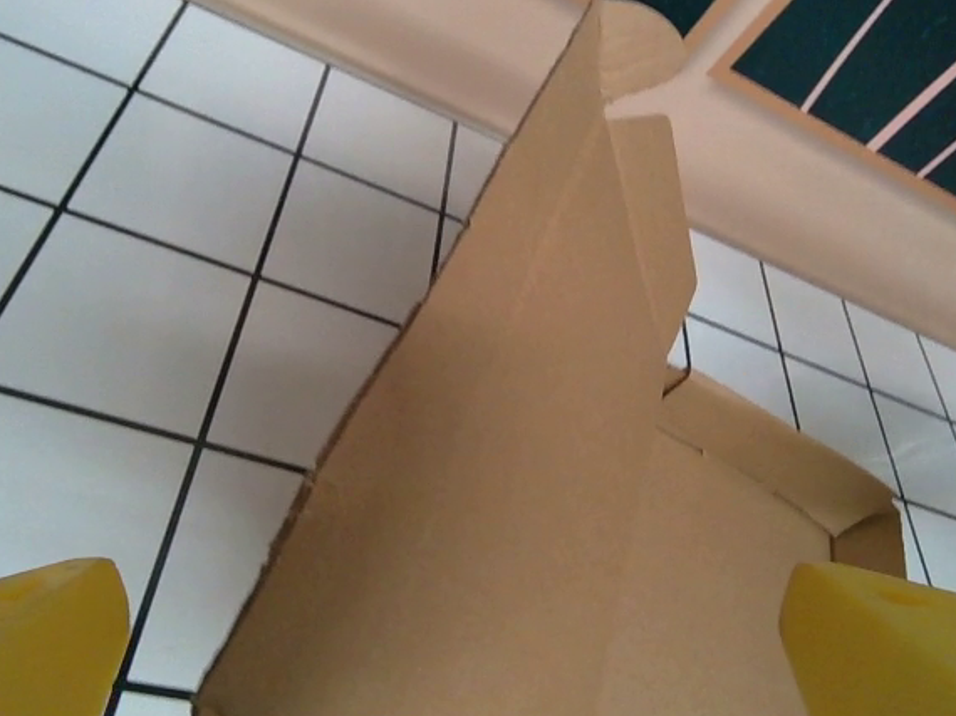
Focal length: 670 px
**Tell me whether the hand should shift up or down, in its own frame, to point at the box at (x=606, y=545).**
down

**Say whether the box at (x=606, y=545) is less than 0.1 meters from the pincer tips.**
no

